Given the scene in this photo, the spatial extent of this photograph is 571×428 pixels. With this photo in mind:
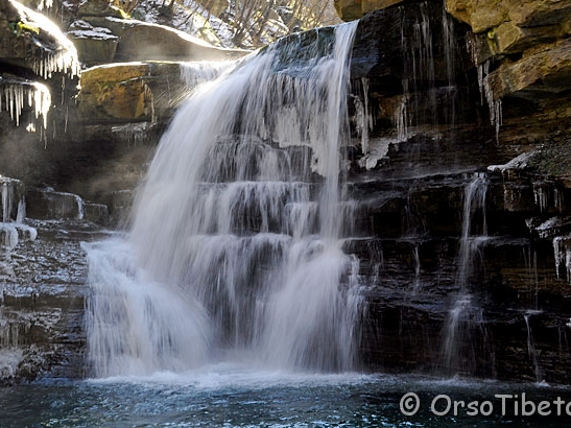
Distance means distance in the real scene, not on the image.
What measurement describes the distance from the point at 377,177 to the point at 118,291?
482cm

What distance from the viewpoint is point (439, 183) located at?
26.6ft

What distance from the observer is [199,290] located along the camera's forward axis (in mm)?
8739

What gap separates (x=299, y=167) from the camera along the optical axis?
10.7 m

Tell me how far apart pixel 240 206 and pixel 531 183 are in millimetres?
4592

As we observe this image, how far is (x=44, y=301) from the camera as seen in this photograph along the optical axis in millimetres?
7714

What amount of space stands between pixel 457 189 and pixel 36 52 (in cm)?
813

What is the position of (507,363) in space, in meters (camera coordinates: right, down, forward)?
(2.73, 1.84, 6.81)

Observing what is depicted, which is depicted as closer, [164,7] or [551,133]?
[551,133]

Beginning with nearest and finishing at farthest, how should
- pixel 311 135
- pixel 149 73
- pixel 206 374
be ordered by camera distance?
pixel 206 374 < pixel 311 135 < pixel 149 73

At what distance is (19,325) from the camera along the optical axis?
738 cm

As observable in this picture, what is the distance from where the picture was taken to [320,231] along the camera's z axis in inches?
354

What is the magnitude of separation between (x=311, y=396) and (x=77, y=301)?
377 cm

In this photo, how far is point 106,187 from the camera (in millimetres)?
12206

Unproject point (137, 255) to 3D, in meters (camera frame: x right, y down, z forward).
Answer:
(-2.58, 0.72, 9.66)

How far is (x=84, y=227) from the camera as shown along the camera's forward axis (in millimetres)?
10417

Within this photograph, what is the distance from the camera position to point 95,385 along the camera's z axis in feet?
21.7

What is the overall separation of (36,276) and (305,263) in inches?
156

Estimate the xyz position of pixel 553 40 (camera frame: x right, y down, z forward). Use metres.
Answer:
(3.67, -2.38, 7.57)

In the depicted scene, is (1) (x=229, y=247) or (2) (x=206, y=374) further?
(1) (x=229, y=247)

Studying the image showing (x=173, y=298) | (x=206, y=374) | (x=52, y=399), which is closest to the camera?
(x=52, y=399)

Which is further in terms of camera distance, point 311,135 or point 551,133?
point 311,135

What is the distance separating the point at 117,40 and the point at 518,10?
12927 millimetres
